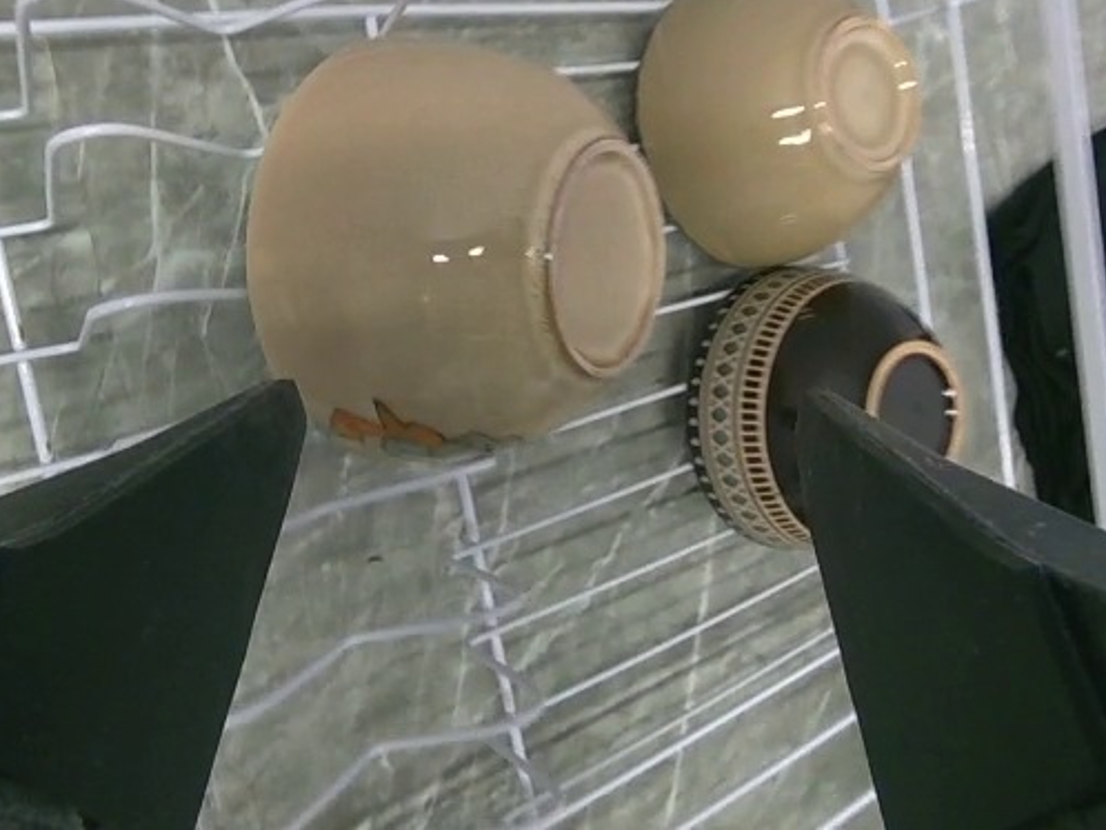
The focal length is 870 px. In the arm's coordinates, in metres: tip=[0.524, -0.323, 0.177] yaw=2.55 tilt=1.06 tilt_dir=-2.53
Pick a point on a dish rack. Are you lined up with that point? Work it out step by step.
Dish rack: pixel (43, 331)
Spot straight below the gripper: (431, 395)
Gap right in the picture ~ -0.074 m
Gap up in the picture ~ 0.014 m
Picture right, in the arm's axes = (cos(yaw), sin(yaw)) = (cos(2.55), sin(2.55)) = (-0.830, 0.558)
Picture up, in the arm's axes = (-sin(yaw), cos(yaw)) = (-0.558, -0.830)
Move = gap right * picture right + gap up * picture up = -0.074 * (-0.830, 0.558) + 0.014 * (-0.558, -0.830) = (0.054, -0.053) m
Goal = tip + move = (0.524, -0.323) + (0.054, -0.053) = (0.578, -0.376) m
Length of the move = sqrt(0.054**2 + (-0.053)**2) = 0.076 m
Lined up (within 0.02 m)? 0.076 >= 0.02, so no
